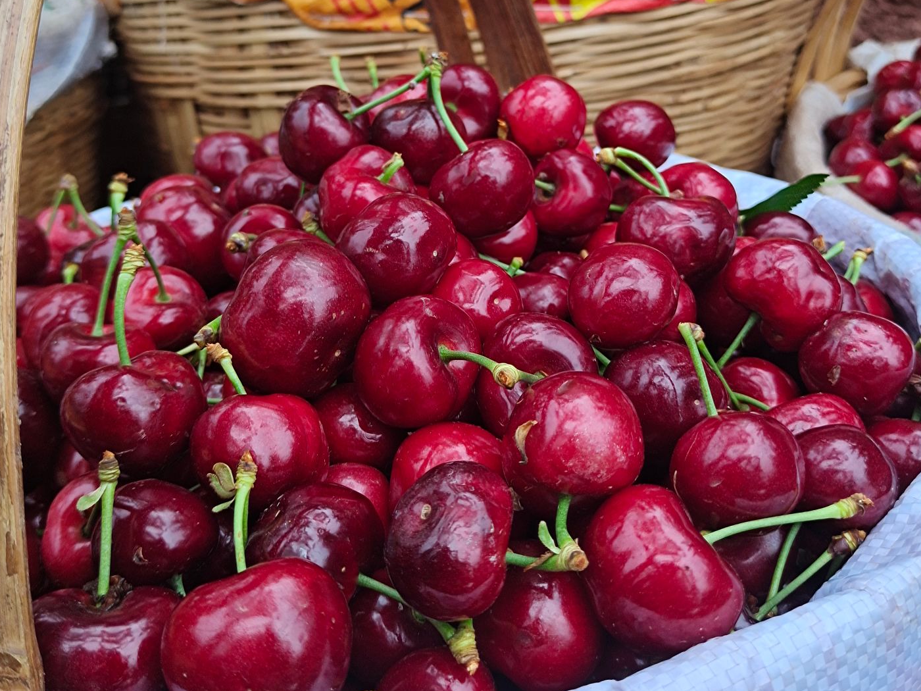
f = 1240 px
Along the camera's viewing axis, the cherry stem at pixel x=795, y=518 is 20 cm out.
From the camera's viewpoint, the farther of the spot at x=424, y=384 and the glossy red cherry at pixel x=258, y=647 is the spot at x=424, y=384.
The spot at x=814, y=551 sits 22 cm from the camera.
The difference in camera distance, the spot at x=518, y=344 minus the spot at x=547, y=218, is -5 cm.
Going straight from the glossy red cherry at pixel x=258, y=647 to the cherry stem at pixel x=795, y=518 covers 9 cm.
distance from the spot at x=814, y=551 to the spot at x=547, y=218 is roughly 10 cm
